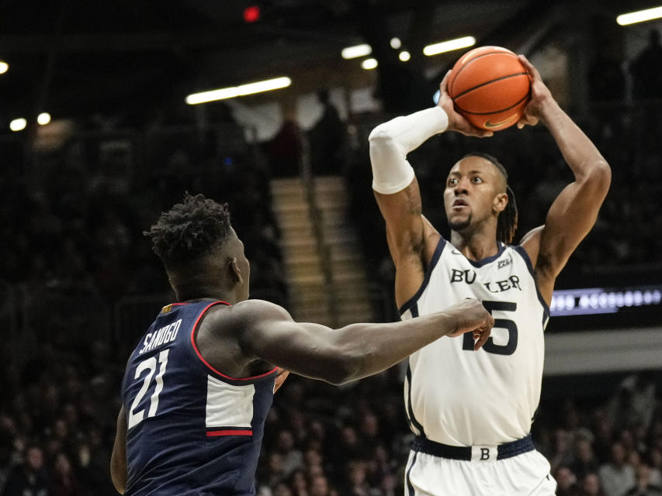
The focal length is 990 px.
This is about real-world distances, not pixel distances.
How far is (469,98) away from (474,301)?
1.64m

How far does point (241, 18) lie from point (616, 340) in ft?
33.1

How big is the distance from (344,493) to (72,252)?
18.9 ft

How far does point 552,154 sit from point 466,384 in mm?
11437

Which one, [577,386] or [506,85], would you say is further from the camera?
[577,386]

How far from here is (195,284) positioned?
3.19 meters

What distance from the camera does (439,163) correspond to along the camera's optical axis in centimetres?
1515

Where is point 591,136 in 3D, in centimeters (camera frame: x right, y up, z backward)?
(390, 168, -1474)

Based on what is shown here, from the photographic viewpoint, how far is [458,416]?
4.21 m

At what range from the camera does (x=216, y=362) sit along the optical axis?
2975 mm

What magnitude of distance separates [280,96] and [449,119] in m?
16.3

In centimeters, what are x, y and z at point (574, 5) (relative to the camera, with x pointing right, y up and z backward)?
(433, 431, -1752)

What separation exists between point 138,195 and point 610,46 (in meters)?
8.84

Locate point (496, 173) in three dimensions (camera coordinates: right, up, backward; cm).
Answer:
(79, 36, -471)

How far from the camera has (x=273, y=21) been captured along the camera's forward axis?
667 inches

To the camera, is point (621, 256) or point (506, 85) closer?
point (506, 85)

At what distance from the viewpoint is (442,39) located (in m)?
19.4

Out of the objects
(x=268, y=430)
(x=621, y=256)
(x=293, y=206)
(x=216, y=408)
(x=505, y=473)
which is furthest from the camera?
(x=293, y=206)

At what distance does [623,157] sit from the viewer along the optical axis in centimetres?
1463

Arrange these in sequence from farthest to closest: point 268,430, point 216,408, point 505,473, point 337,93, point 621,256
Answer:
1. point 337,93
2. point 621,256
3. point 268,430
4. point 505,473
5. point 216,408

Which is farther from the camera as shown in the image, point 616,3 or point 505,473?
point 616,3

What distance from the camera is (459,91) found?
4619mm

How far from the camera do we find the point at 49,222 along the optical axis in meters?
14.7
